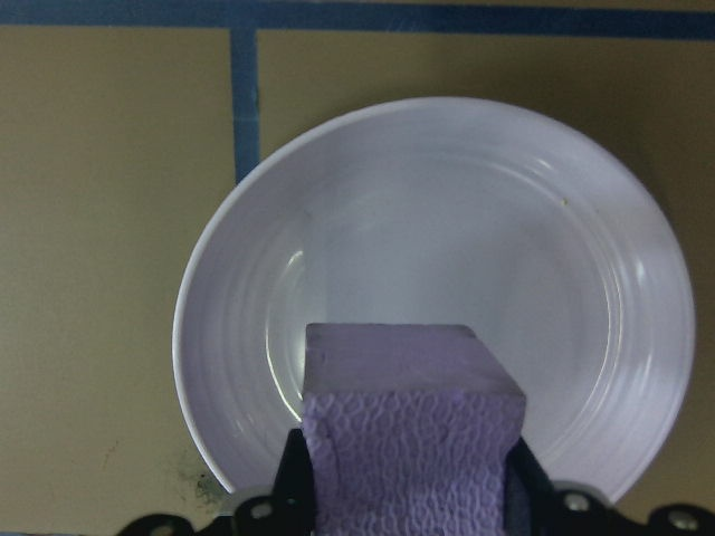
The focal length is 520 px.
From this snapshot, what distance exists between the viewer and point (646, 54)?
193mm

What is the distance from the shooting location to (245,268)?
0.20 meters

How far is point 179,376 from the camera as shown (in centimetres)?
20.0

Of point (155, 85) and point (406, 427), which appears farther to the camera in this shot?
point (155, 85)

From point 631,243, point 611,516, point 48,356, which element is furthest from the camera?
point 48,356

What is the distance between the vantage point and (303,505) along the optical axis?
0.397 ft

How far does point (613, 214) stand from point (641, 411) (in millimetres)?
84

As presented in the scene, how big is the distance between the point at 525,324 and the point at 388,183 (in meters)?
0.08

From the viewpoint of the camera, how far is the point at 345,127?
0.17m

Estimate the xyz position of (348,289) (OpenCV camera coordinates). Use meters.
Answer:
(-0.007, 0.010, 0.214)

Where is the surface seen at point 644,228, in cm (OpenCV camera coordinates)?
(10.3, -1.3, 18.9)

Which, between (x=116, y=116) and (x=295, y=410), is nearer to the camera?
(x=116, y=116)

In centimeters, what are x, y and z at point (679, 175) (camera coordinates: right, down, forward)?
(12.6, -3.6, 20.6)

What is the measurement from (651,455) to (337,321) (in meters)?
0.14

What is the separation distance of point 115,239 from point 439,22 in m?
0.15

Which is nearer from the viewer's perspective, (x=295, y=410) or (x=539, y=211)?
(x=539, y=211)

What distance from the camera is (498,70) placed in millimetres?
195

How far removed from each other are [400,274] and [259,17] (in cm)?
11.1

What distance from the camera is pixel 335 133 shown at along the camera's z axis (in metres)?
0.18

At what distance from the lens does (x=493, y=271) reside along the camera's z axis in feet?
0.70

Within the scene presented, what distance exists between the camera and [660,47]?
0.19m

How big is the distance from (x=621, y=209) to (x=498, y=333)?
0.07m

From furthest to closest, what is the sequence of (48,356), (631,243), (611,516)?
(48,356) > (631,243) > (611,516)
